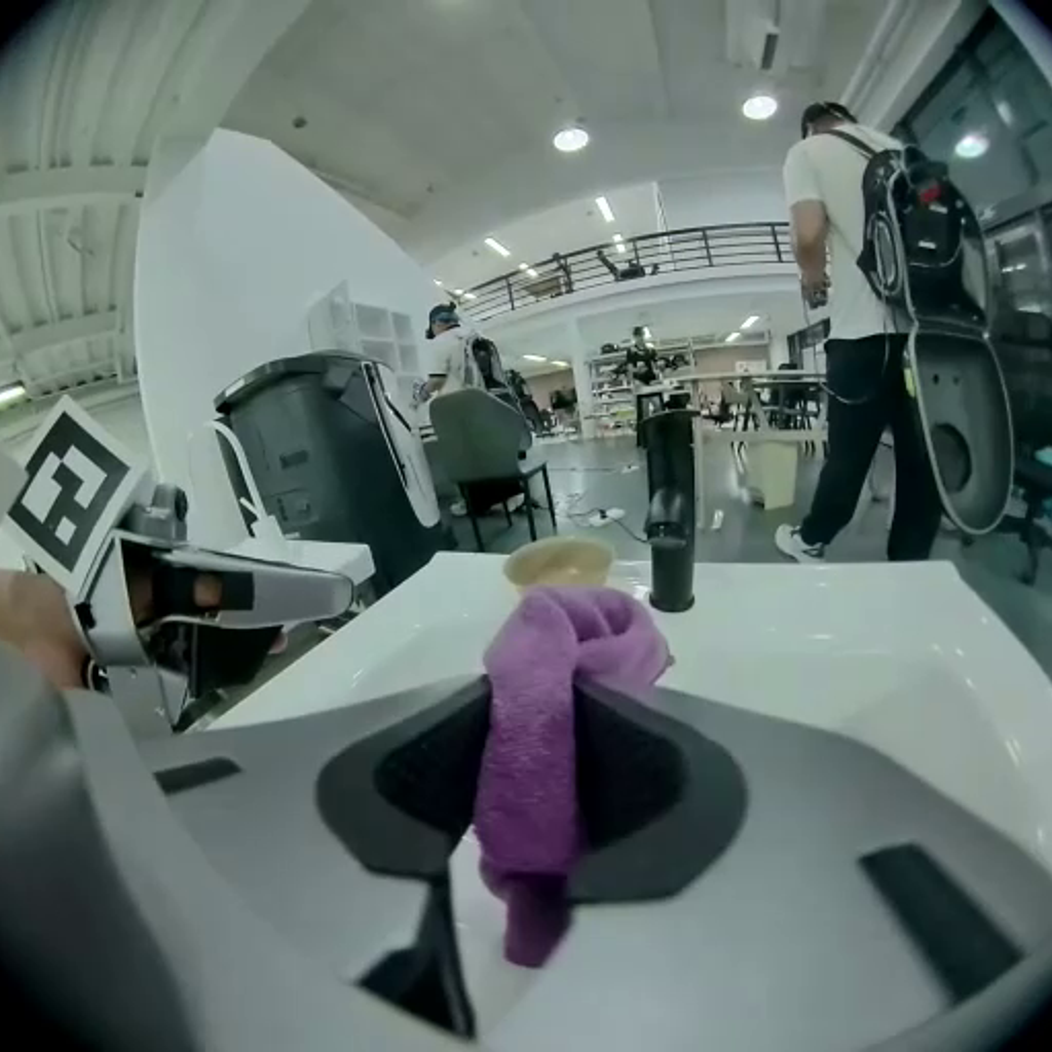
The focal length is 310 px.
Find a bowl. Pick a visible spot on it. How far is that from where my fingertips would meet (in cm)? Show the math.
Where the fingertips would meet: at (514, 666), depth: about 10.7 cm
Bowl: at (557, 561), depth: about 36.2 cm
Forward = object depth - fingertip depth = 36.2 - 10.7 = 25.5 cm
Right of the fingertips: about 3.5 cm
Down from the fingertips: about -0.5 cm
Distance = sqrt(forward^2 + right^2 + down^2) = sqrt(25.5^2 + 3.5^2 + (-0.5)^2) = 25.7 cm
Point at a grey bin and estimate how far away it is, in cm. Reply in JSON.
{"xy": [319, 461], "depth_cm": 83.8}
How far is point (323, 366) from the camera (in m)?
0.81
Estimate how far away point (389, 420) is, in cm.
111.6
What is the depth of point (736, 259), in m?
3.37
